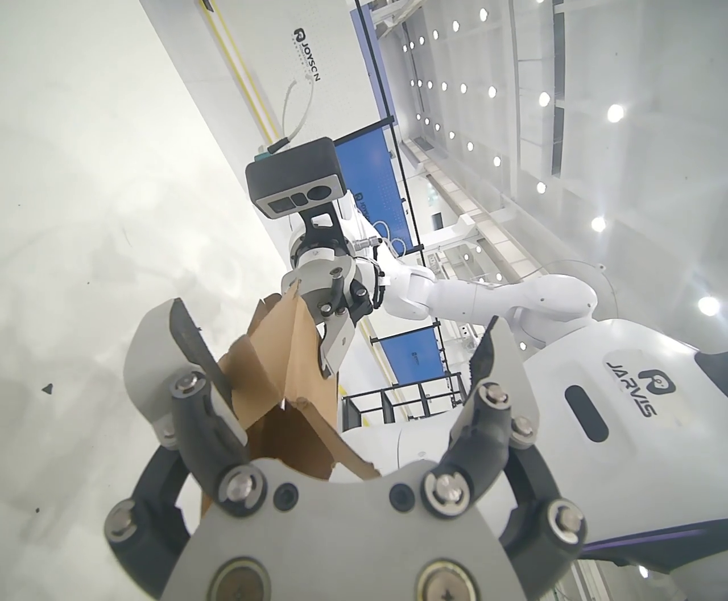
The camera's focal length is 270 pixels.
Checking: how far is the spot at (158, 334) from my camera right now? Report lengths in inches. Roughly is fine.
3 in

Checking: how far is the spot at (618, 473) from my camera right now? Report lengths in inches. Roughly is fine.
10 in

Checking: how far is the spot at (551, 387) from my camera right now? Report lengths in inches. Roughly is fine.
14 in

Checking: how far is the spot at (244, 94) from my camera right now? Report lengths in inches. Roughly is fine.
91 in

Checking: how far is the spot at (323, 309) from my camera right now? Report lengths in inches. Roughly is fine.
8 in

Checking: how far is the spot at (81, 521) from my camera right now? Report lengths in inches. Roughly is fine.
7 in

